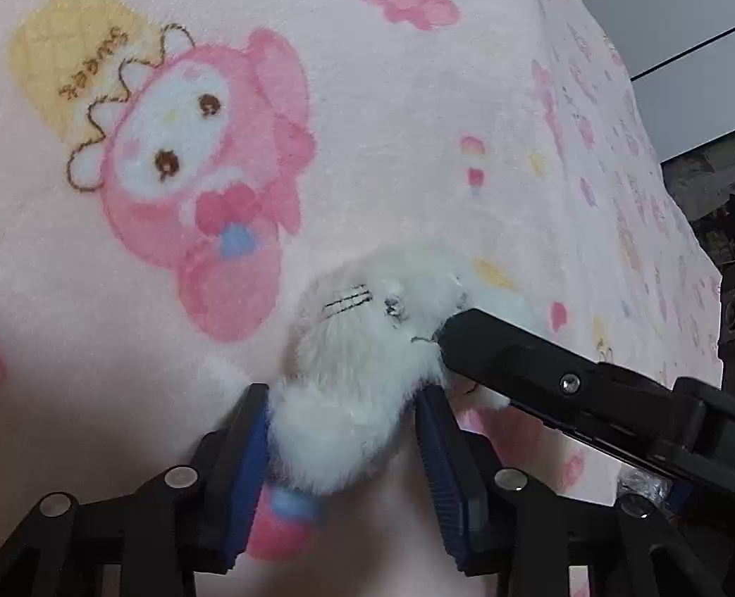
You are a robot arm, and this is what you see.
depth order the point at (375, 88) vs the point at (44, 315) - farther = point at (375, 88)
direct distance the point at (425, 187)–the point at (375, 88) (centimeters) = 4
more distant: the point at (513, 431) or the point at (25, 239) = point at (513, 431)
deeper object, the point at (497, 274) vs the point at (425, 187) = point at (497, 274)
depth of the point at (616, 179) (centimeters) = 48
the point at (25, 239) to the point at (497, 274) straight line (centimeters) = 19
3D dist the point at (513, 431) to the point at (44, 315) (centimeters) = 19
